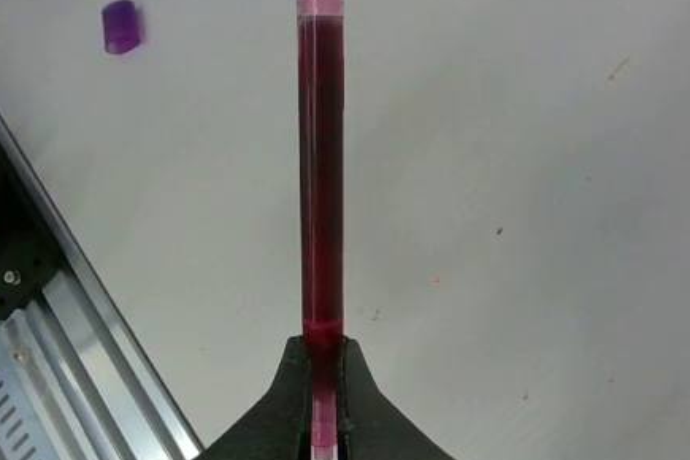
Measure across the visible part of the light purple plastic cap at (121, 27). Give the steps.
Actual span ≈ 3.5 cm
Edges: (119, 0), (124, 52)
Apparent span = √((124 − 119)² + (52 − 0)²) = 52 px
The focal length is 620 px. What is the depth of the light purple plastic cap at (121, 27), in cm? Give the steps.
Distance = focal length × actual span / apparent span = 620 × 3.5 / 52 = 41.7 cm
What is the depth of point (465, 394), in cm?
30.7
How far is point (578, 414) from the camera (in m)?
0.286
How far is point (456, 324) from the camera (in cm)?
31.5
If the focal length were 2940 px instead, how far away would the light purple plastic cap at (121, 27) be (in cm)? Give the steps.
Distance = focal length × actual span / apparent span = 2940 × 3.5 / 52 = 197.9 cm
